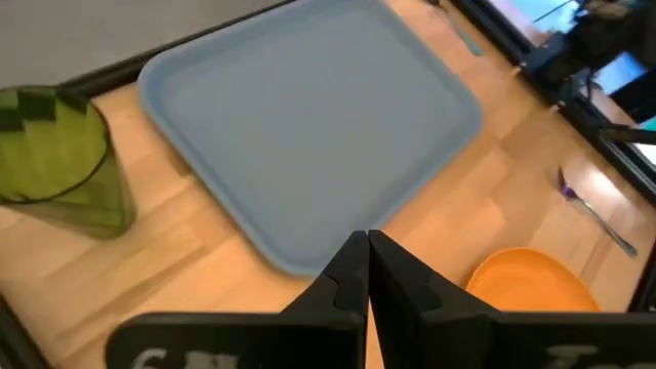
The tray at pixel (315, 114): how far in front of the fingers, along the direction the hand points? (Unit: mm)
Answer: 396 millimeters
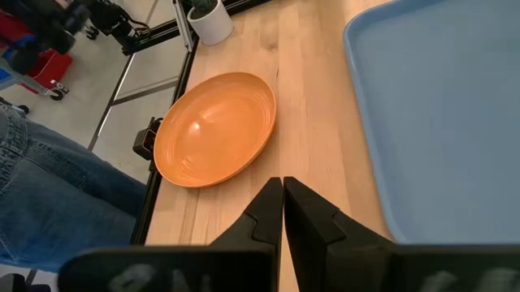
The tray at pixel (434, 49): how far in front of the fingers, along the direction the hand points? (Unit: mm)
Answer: 341 millimeters
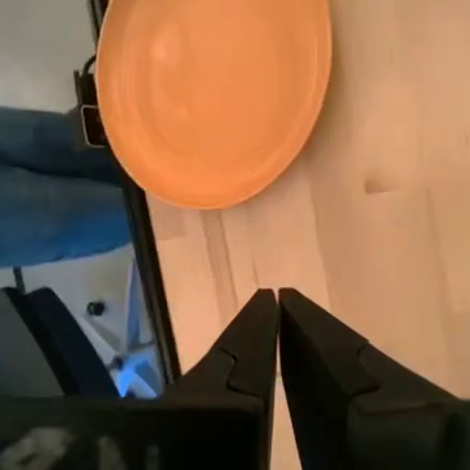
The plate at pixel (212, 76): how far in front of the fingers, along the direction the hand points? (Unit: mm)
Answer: 325 millimeters
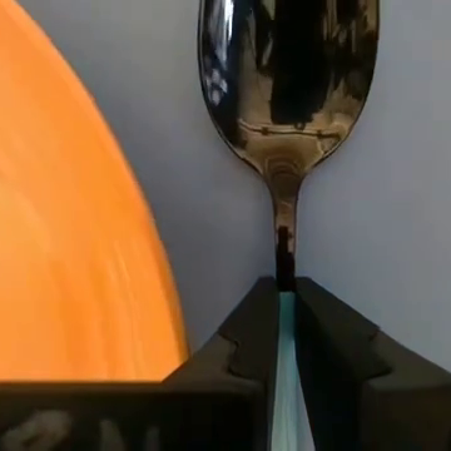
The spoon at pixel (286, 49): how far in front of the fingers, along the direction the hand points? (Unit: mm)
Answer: 11 millimeters
